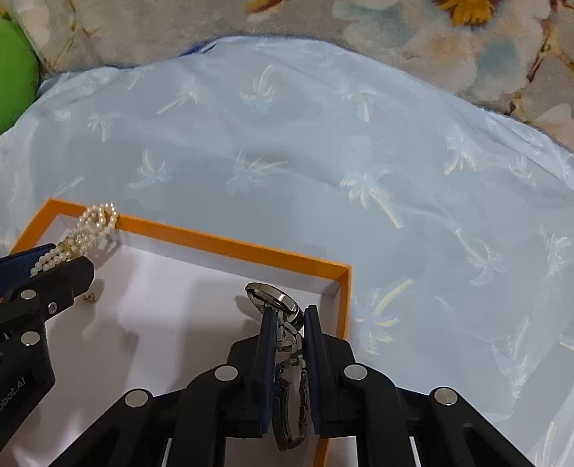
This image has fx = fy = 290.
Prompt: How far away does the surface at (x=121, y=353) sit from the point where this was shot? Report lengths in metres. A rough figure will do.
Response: 0.13 metres

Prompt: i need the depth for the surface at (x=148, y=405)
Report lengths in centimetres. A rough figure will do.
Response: 6 centimetres

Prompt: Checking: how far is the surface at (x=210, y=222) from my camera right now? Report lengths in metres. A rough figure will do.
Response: 0.19 metres

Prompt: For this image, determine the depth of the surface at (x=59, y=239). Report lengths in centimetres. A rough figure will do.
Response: 17 centimetres

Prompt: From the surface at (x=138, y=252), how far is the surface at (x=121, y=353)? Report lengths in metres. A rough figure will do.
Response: 0.06 metres

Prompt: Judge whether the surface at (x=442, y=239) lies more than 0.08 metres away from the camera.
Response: Yes

